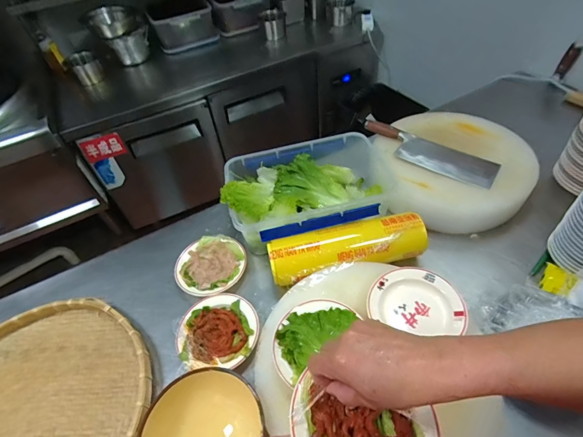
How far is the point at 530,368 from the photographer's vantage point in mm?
265

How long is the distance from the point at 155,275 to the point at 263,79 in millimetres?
1321

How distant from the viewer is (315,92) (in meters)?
1.847

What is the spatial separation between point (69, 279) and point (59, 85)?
0.982 metres

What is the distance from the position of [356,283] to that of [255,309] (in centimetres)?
21.4

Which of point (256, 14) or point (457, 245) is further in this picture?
point (256, 14)

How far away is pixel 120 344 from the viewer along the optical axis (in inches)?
26.14

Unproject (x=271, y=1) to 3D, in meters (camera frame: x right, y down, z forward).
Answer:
(-0.088, -0.974, 1.520)

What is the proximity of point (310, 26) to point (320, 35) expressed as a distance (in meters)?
0.079

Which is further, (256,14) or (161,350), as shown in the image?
(256,14)

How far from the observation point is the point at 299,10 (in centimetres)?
159.8

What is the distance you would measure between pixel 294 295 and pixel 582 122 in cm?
80.0

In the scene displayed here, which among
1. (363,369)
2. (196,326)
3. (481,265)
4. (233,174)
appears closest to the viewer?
(363,369)

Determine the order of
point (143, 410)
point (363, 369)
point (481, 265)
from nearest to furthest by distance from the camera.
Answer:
point (363, 369) → point (143, 410) → point (481, 265)

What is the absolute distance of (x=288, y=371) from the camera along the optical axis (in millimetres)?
526

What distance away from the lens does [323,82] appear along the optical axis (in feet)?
5.896

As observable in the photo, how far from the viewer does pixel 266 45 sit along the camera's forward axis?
5.250 ft

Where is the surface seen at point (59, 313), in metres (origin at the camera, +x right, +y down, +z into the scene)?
(-0.478, 0.196, 0.699)

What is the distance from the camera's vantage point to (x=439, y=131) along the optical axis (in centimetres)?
97.9

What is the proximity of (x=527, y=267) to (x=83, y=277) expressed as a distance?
98.4 centimetres

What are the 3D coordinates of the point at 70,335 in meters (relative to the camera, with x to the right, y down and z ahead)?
(-0.439, 0.234, 0.676)

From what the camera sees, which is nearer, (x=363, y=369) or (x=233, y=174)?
(x=363, y=369)

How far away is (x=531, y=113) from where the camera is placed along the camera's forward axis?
4.370 feet
